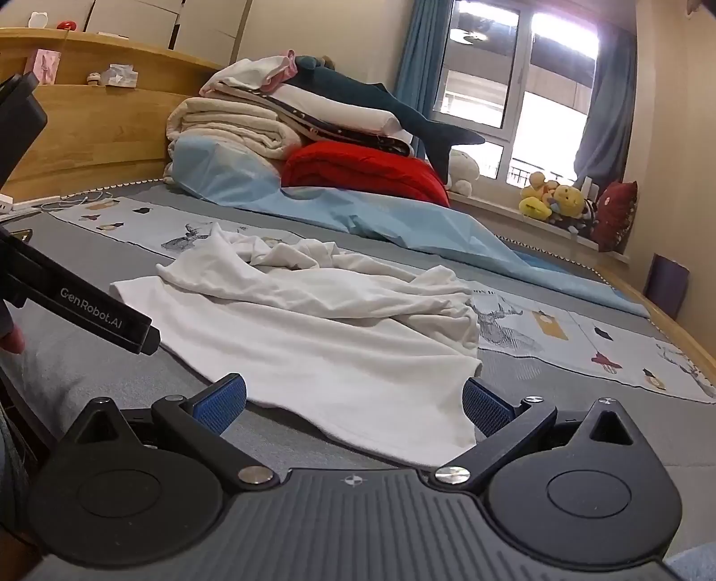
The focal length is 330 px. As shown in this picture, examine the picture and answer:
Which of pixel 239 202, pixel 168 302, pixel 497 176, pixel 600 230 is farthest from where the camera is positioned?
pixel 497 176

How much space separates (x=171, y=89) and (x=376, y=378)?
1469 millimetres

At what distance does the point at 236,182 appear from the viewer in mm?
1017

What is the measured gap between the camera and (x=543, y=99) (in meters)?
1.779

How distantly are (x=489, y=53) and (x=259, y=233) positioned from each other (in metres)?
2.234

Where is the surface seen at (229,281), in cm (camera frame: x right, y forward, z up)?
(-17.1, 44.0, 2.6)

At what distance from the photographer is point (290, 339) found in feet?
1.248

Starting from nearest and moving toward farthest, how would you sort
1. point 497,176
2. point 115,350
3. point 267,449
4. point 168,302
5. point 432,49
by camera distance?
point 267,449
point 115,350
point 168,302
point 432,49
point 497,176

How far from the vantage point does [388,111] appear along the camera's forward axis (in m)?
1.108

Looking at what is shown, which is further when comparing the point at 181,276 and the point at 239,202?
the point at 239,202

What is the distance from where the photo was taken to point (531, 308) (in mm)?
669

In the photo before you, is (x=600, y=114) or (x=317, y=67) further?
(x=600, y=114)

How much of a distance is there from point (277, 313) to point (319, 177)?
0.738m

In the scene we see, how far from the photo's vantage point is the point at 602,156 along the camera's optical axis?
1.501 m

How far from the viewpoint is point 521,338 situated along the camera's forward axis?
0.509 meters

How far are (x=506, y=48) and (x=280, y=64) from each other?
1769 mm

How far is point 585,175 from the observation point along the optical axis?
1.560m

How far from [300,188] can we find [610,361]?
0.989m

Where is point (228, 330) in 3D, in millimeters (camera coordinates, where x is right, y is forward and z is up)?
(-145, 369, -35)

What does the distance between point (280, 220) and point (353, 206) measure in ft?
0.720

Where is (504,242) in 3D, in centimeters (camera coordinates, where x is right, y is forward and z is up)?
(63.9, 131.5, 24.7)

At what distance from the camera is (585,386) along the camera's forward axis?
39.8 centimetres

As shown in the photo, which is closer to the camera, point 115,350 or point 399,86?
point 115,350
